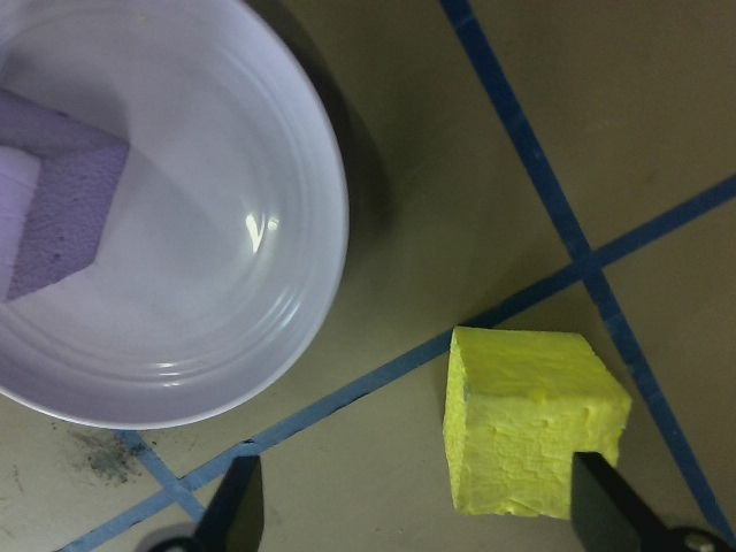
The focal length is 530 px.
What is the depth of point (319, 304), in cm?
22.7
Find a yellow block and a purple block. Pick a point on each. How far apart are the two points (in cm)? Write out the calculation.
Yellow block: pixel (533, 397), depth ≈ 20.2 cm
Purple block: pixel (83, 160), depth ≈ 19.6 cm
Gap across the image ≈ 19.0 cm
Depth gap = 20.2 - 19.6 = 0.6 cm
Distance = √(gap across the image² + depth gap²) = √(19.0² + 0.6²) = 19.0 cm
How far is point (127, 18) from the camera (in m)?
0.209
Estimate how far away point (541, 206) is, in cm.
23.8
